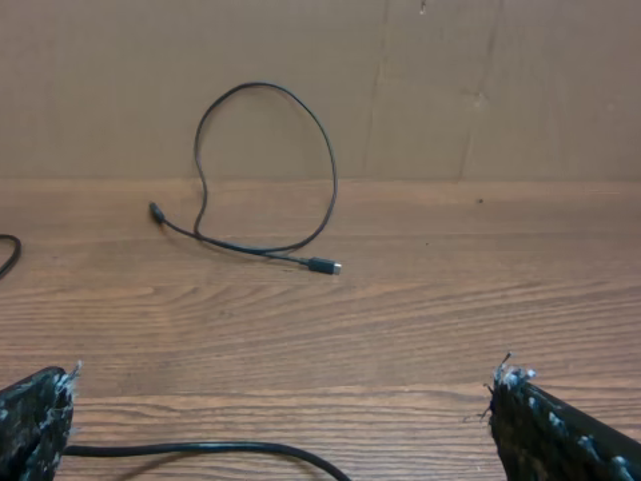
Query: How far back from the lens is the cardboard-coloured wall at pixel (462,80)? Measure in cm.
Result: About 59.1cm.
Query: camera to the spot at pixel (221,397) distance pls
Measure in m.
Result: About 0.292m.
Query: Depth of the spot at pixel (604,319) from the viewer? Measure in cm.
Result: About 39.8cm.
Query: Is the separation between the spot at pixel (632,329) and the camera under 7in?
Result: No.
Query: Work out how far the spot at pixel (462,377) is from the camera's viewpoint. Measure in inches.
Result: About 12.9in.
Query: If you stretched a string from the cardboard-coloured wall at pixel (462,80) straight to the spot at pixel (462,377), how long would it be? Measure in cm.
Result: About 41.8cm.
